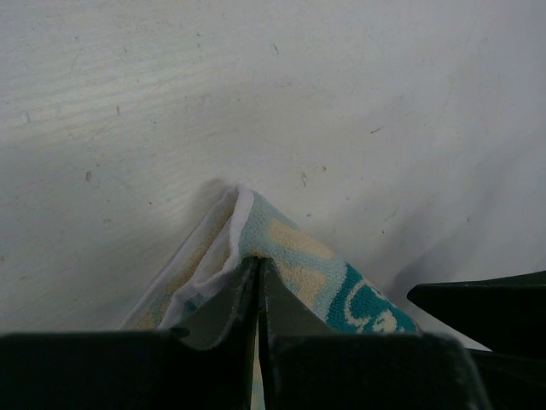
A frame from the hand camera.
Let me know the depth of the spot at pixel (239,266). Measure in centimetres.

13.4 centimetres.

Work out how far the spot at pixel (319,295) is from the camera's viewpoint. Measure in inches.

6.0 inches.

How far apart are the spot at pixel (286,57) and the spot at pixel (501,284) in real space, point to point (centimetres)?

17.4 centimetres.

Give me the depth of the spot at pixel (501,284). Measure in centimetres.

19.0 centimetres.

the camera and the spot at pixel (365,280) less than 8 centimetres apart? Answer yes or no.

No.

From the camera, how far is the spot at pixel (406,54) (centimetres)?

21.3 centimetres.

